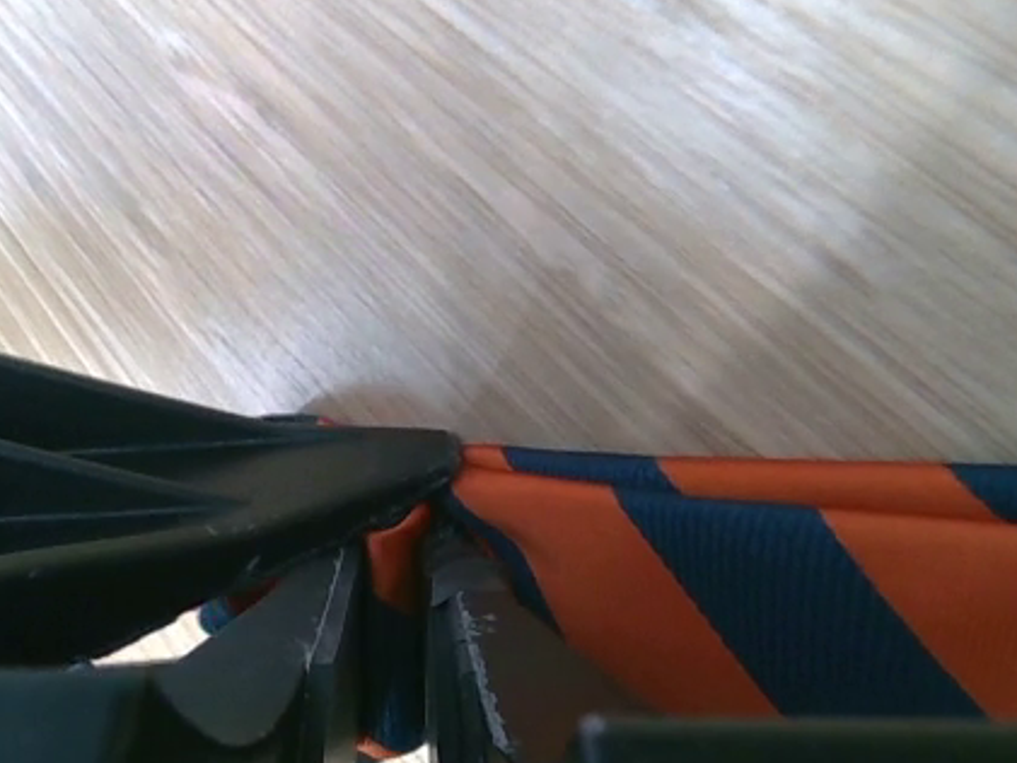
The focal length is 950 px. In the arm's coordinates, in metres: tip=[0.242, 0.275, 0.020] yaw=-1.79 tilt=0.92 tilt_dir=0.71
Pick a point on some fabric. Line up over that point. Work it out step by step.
Fabric: pixel (730, 585)
Spot straight below the gripper: (441, 516)
Error right in the picture ≈ 0.053 m
Error up in the picture ≈ 0.013 m, ignoring height (the point only appears below the landing spot because of the viewpoint)
Picture right, in the arm's axes = (cos(yaw), sin(yaw)) = (cos(-1.79), sin(-1.79)) = (-0.217, -0.976)
Picture up, in the arm's axes = (-sin(yaw), cos(yaw)) = (0.976, -0.217)
Move = error right × picture right + error up × picture up = 0.053 × (-0.217, -0.976) + 0.013 × (0.976, -0.217) = (0.001, -0.055) m
Target = tip + move = (0.242, 0.275) + (0.001, -0.055) = (0.243, 0.220) m
Distance to move = √(0.001² + (-0.055)²) = 0.055 m
Lined up before the move (within 0.02 m)? 0.055 ≥ 0.02, so no
